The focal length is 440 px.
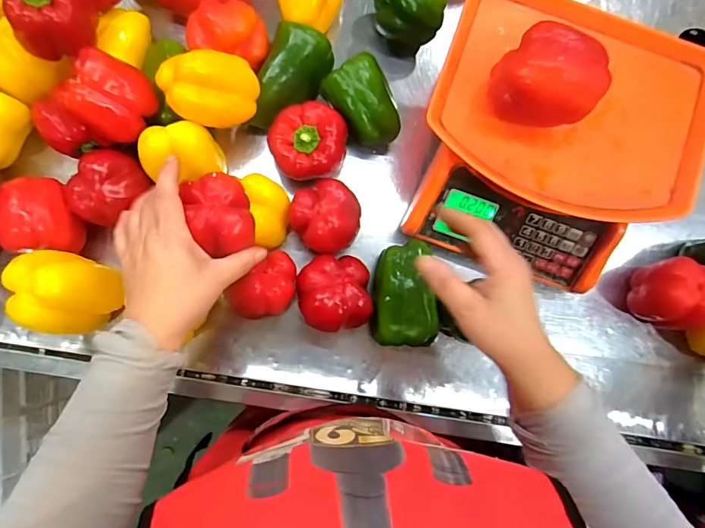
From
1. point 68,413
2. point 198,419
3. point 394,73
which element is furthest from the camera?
point 198,419

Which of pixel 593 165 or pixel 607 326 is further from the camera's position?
pixel 607 326

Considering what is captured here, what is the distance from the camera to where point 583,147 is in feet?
1.510

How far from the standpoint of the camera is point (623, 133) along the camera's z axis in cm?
46.7

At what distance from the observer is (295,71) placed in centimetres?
50.4

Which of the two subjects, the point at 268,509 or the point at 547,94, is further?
the point at 547,94

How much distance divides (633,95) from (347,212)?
0.321m

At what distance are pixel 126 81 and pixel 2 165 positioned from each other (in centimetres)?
20.0

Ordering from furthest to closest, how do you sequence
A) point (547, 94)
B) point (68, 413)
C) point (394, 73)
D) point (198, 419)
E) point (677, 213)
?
point (198, 419), point (394, 73), point (677, 213), point (547, 94), point (68, 413)

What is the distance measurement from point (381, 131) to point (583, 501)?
39.9 cm

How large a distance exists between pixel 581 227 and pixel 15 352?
66.5 centimetres

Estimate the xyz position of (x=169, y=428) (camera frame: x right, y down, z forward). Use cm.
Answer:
(-52.0, 46.4, 123.0)

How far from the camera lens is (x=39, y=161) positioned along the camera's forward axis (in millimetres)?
529

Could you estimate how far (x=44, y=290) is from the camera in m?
0.415

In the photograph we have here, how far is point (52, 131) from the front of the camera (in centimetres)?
47.0

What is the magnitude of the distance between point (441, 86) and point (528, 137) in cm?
10.3

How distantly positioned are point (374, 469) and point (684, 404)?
0.530 metres

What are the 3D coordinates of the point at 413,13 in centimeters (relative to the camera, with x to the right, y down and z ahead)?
(7.0, -29.4, 51.3)

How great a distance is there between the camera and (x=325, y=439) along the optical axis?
0.291 meters

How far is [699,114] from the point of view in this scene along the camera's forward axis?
47.0cm

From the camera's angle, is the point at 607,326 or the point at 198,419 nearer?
the point at 607,326

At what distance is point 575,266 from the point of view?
52.1cm

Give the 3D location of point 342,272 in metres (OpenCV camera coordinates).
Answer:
(-0.012, 0.009, 0.486)
